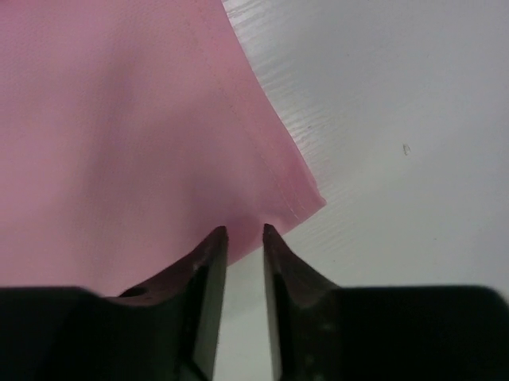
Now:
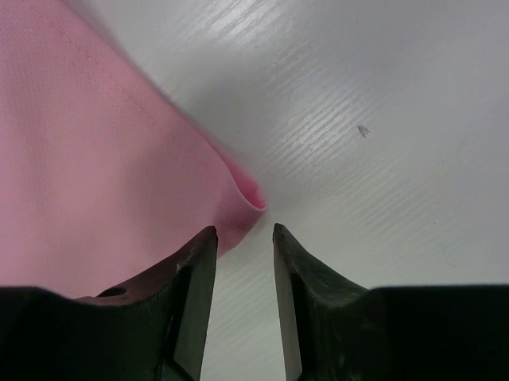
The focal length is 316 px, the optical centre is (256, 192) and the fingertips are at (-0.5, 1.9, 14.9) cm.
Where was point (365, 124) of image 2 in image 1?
[409, 143]
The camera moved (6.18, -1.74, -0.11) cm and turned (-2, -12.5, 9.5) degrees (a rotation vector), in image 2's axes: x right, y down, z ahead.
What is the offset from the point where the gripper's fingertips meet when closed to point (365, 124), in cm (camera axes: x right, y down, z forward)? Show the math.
In image 1: (409, 143)
Lens distortion: small
With the camera's turn undone = (409, 143) rotated by (2, 12.5, -9.5) degrees = (494, 89)
Disparity in x = 494 - 365 = 129 px
Pixels from centre = 494 - 256 = 238 px
Depth = (focal length * move right - pixels from centre * move ahead) / disparity = (316 * 6.18 - 238 * (-0.11)) / 129 = (1952.88 - (-26.18)) / 129 = 1979.06 / 129 = 15.3 cm
Right of the camera = (x - centre x) * depth / focal length = (365 - 256) * 15.3 / 316 = 5.3 cm
Down from the camera = (y - centre y) * depth / focal length = (124 - 192) * 15.3 / 316 = -3.3 cm
Offset = (right, down, depth) - fingertips = (5.3, -3.3, 15.3) - (-0.5, 1.9, 14.9) = (5.8, -5.2, 0.4) cm
Between the fingers? no
